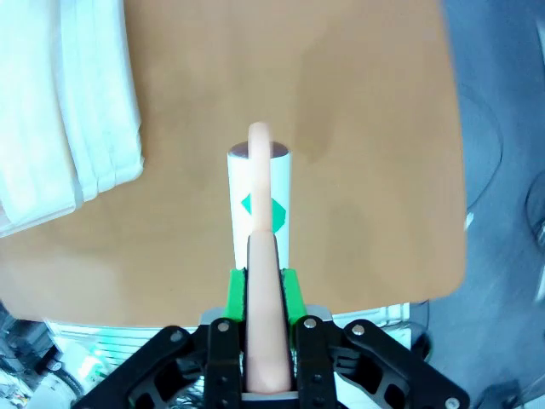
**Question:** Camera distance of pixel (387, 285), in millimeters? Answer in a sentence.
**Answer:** From the viewpoint of this photo, pixel (387, 285) is 428 millimeters away.

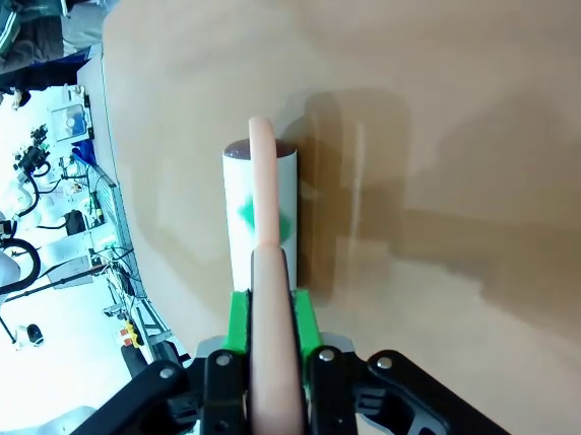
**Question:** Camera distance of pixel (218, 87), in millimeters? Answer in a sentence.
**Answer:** From the viewpoint of this photo, pixel (218, 87) is 273 millimeters away.

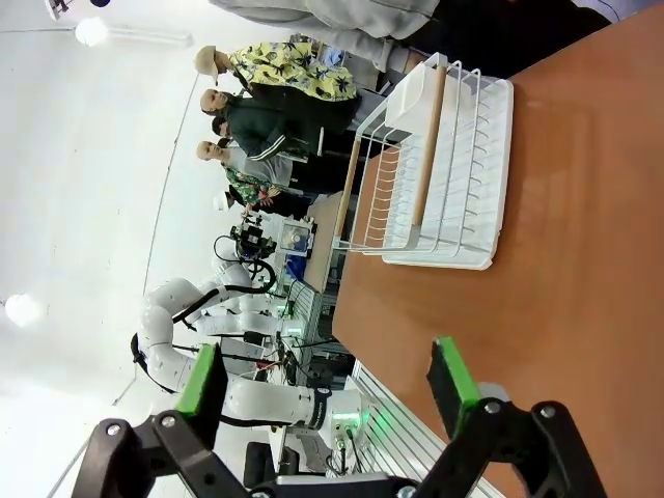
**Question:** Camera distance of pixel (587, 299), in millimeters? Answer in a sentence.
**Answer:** From the viewpoint of this photo, pixel (587, 299) is 338 millimeters away.

